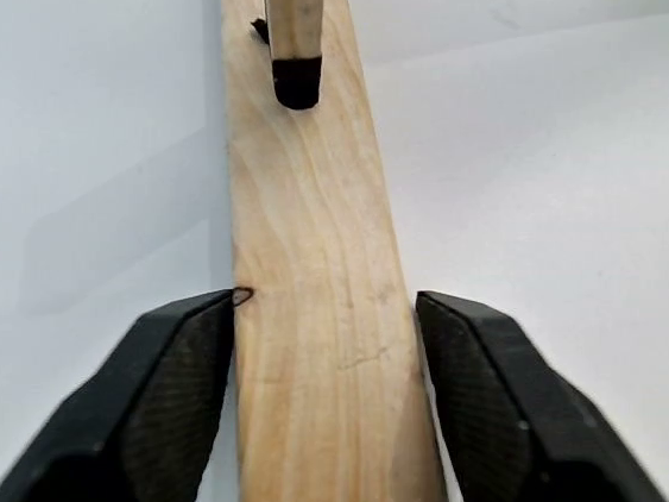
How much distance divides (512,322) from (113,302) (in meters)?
0.09

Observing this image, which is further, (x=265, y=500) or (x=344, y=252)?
(x=344, y=252)

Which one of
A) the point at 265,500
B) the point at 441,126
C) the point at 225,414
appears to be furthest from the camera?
the point at 441,126

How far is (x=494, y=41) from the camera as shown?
0.13 m

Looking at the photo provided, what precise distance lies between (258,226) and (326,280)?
2.2 cm

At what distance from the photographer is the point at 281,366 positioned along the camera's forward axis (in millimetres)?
75

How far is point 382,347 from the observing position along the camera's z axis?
0.257ft

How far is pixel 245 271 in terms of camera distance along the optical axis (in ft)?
0.28

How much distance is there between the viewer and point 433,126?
117 mm

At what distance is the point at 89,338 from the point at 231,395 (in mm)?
37

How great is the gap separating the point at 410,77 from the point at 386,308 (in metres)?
0.08

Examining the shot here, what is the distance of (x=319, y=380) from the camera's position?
0.07 m

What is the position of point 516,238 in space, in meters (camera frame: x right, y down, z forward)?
(0.050, -0.003, 0.102)

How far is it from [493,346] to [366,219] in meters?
0.04

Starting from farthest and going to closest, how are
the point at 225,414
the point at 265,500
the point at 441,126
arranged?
the point at 441,126 → the point at 225,414 → the point at 265,500

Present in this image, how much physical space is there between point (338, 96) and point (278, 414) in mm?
86

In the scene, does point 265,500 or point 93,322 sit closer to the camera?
point 265,500

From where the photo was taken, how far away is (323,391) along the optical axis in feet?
0.24

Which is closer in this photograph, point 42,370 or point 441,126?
point 42,370

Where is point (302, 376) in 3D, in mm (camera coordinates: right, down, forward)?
(-7, 27, 75)

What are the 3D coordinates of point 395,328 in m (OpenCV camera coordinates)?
(0.014, 0.018, 0.081)

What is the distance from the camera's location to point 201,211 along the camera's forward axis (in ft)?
0.34

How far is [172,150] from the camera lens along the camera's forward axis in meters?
0.11
